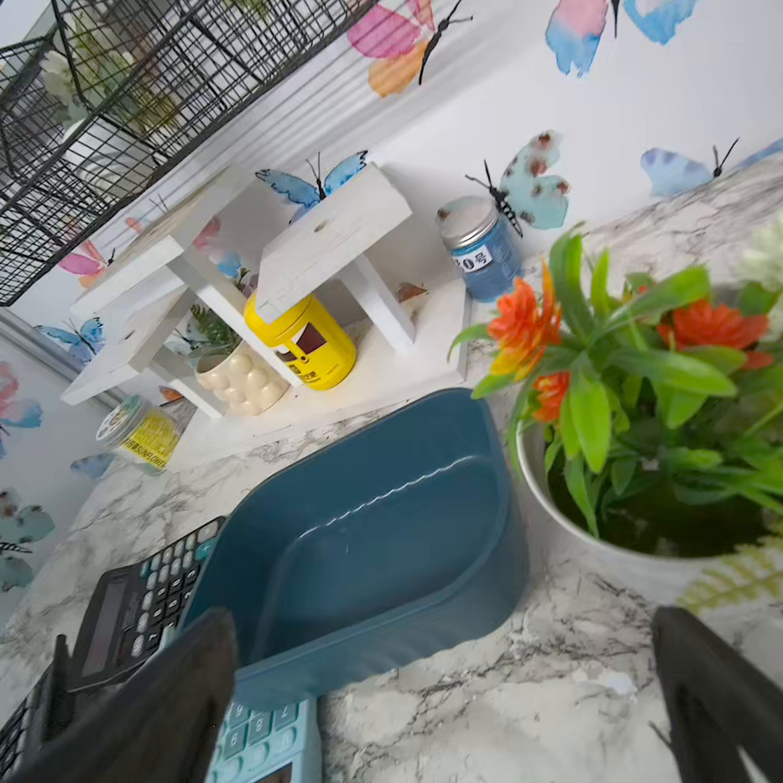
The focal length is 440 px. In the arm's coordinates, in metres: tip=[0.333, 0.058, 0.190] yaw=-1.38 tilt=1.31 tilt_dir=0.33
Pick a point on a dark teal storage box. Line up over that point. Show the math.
Dark teal storage box: pixel (367, 566)
Spot straight below the gripper: (621, 775)
Offset right in the picture ≈ -0.163 m
Offset up in the picture ≈ 0.131 m
Picture right, in the arm's axes = (cos(yaw), sin(yaw)) = (cos(-1.38), sin(-1.38)) = (0.190, -0.982)
Picture up, in the arm's axes = (-sin(yaw), cos(yaw)) = (0.982, 0.190)
Move = offset right × picture right + offset up × picture up = -0.163 × (0.190, -0.982) + 0.131 × (0.982, 0.190) = (0.098, 0.185) m
New position = tip + move = (0.333, 0.058) + (0.098, 0.185) = (0.431, 0.243) m
Distance to move = √(0.098² + 0.185²) = 0.209 m
Lined up before moving (within 0.02 m)? 0.209 ≥ 0.02, so no
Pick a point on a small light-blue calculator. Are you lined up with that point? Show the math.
Small light-blue calculator: pixel (267, 740)
Spot straight below the gripper: (621, 775)
Offset right in the picture ≈ -0.205 m
Offset up in the picture ≈ 0.022 m
Picture right, in the arm's axes = (cos(yaw), sin(yaw)) = (cos(-1.38), sin(-1.38)) = (0.190, -0.982)
Picture up, in the arm's axes = (-sin(yaw), cos(yaw)) = (0.982, 0.190)
Move = offset right × picture right + offset up × picture up = -0.205 × (0.190, -0.982) + 0.022 × (0.982, 0.190) = (-0.017, 0.205) m
New position = tip + move = (0.333, 0.058) + (-0.017, 0.205) = (0.316, 0.263) m
Distance to move = √((-0.017)² + 0.205²) = 0.206 m
Lined up (within 0.02 m)? 0.206 ≥ 0.02, so no
